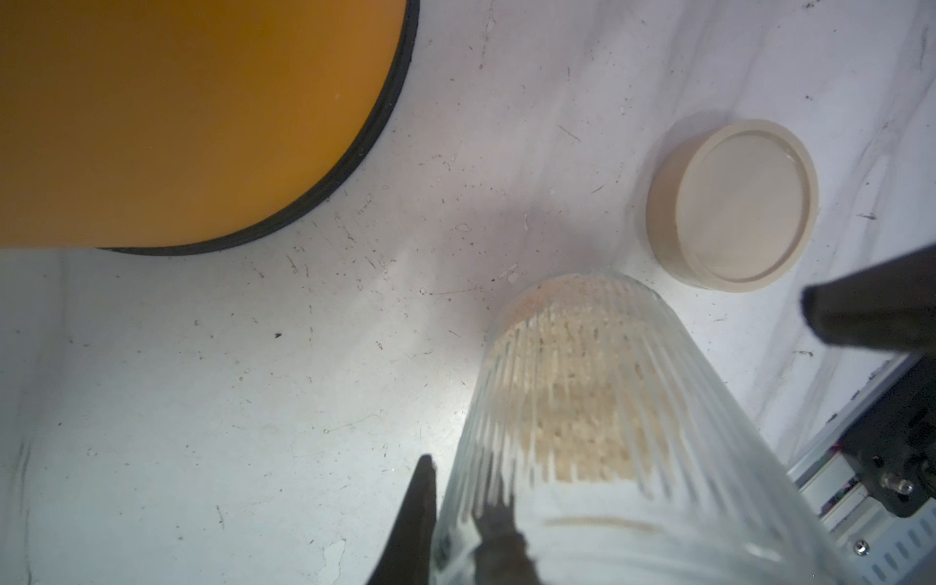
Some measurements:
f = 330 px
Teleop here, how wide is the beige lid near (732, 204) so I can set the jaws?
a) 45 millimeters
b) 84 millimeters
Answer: b
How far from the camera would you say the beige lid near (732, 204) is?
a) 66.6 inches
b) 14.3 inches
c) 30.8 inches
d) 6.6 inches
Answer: d
